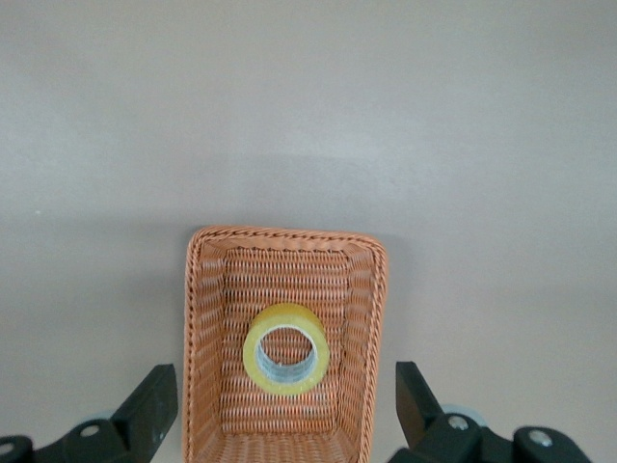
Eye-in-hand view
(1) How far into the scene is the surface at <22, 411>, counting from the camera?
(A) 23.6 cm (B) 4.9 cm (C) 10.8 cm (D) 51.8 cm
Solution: D
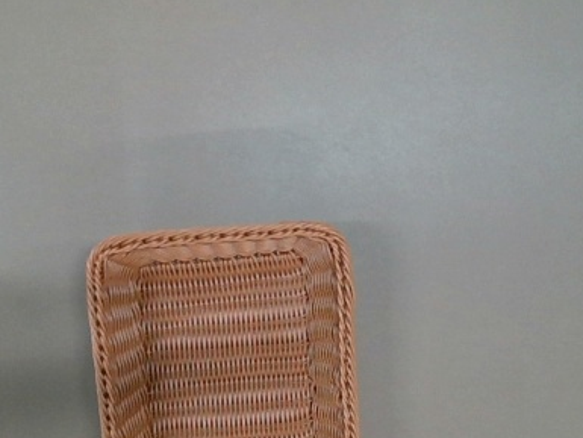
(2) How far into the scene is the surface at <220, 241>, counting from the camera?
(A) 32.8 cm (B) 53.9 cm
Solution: B
